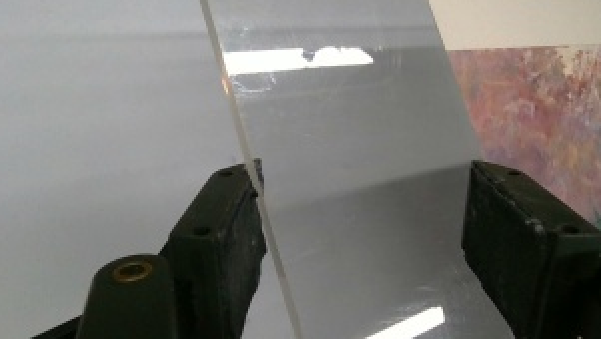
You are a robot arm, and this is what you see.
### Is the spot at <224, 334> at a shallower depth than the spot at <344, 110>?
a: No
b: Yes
b

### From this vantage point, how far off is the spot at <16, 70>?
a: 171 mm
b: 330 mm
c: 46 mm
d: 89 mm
a

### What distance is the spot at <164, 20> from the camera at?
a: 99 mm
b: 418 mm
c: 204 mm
c

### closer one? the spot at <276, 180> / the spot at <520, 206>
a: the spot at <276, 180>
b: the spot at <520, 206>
b

